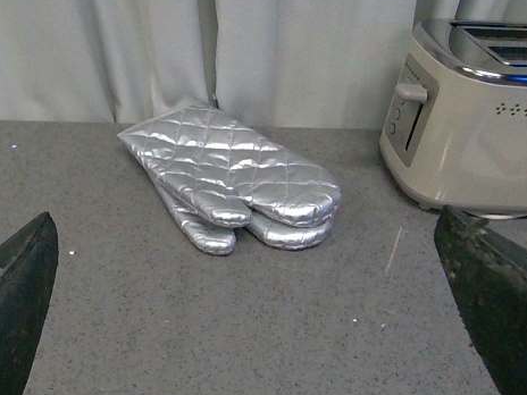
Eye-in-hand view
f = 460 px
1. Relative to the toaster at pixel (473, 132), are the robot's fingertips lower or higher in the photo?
The robot's fingertips are lower in the photo.
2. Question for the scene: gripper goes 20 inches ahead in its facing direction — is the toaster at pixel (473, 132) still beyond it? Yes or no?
No.
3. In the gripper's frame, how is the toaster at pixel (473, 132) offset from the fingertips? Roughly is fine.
Shift 11 inches to the right, 6 inches down and 13 inches forward.
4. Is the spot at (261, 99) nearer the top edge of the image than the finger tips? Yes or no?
Yes.
